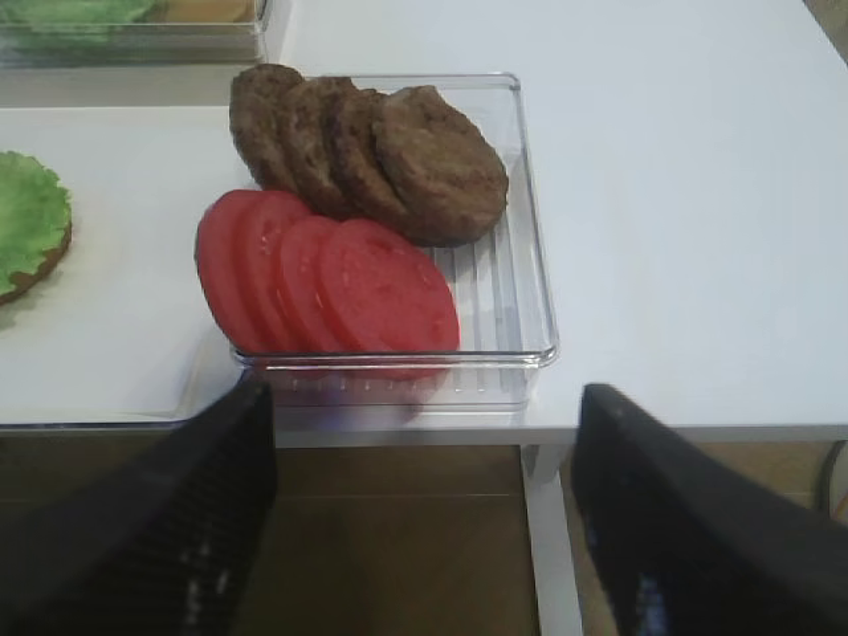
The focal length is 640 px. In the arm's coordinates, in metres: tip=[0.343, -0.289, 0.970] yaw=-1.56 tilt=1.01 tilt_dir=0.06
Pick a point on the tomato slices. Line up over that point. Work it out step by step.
Tomato slices: pixel (333, 285)
Spot straight below the gripper: (451, 603)
Error right in the picture: about -0.047 m
Error up in the picture: about 0.114 m
Picture right, in the arm's axes = (cos(yaw), sin(yaw)) = (cos(-1.56), sin(-1.56)) = (0.011, -1.000)
Picture up, in the arm's axes = (-sin(yaw), cos(yaw)) = (1.000, 0.011)
Move = error right * picture right + error up * picture up = -0.047 * (0.011, -1.000) + 0.114 * (1.000, 0.011) = (0.113, 0.048) m
New position = tip + move = (0.343, -0.289) + (0.113, 0.048) = (0.456, -0.241) m
Length of the move = sqrt(0.113^2 + 0.048^2) = 0.123 m
Lined up before moving (within 0.02 m)? 0.123 >= 0.02, so no
